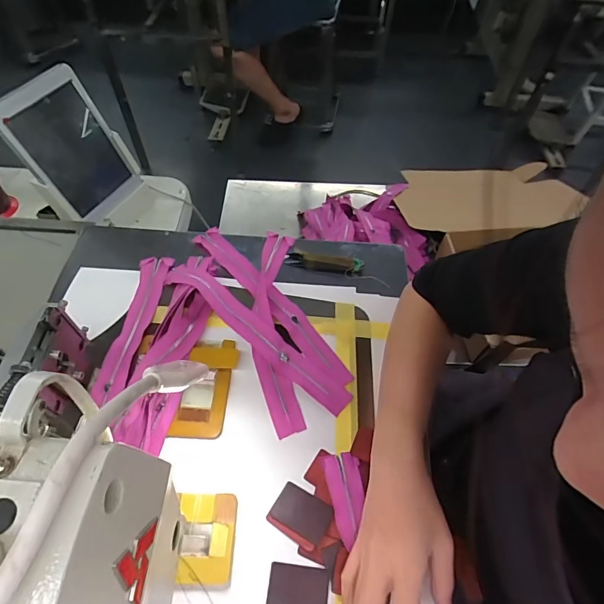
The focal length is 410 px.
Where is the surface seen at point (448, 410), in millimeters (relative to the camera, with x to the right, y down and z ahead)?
(212, 156, 591)

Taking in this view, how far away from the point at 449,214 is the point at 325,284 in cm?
83.1

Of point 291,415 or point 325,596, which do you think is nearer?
point 325,596

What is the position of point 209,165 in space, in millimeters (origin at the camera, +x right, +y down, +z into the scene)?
(-438, -650, 1941)

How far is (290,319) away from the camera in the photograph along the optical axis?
1.635 ft

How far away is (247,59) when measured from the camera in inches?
64.74

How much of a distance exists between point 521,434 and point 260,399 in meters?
0.25

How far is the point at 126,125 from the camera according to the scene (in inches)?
67.82

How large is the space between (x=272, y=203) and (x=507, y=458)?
2.642ft

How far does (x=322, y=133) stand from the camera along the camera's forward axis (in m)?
2.21

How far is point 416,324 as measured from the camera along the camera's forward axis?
0.43 meters

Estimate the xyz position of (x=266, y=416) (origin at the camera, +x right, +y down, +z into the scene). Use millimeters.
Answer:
(-38, 123, 439)

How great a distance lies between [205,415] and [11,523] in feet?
0.94

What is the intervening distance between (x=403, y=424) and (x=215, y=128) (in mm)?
2031

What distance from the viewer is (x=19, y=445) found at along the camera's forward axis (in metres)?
0.17

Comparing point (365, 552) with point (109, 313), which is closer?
point (365, 552)

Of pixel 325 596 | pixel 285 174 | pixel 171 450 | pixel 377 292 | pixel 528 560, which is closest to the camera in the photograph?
pixel 528 560

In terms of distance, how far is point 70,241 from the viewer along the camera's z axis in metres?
0.57

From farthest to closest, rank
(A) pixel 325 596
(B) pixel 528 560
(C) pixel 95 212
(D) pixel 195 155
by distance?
(D) pixel 195 155, (C) pixel 95 212, (A) pixel 325 596, (B) pixel 528 560

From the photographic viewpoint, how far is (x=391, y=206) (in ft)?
3.33

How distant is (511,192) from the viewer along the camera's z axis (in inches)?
46.65

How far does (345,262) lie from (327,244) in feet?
0.14

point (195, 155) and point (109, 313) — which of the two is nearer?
point (109, 313)
